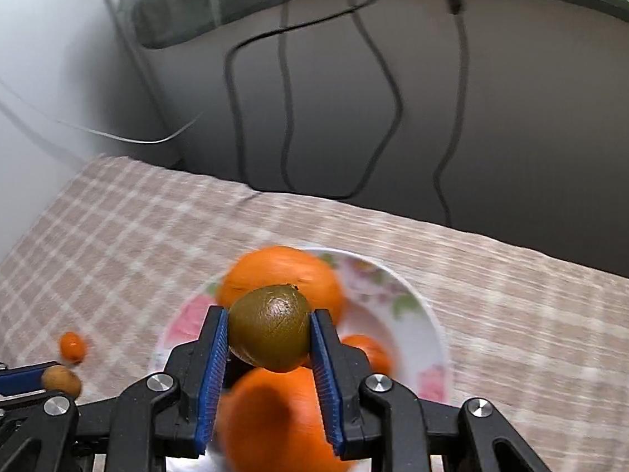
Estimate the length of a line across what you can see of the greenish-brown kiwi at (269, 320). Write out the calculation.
True span ≈ 3.2 cm
Edge pixels: (269, 285), (269, 370)
Apparent span = 370 - 285 = 85 px
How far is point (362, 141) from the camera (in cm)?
39.6
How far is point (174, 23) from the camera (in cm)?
39.7
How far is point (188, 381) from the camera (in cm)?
8.0
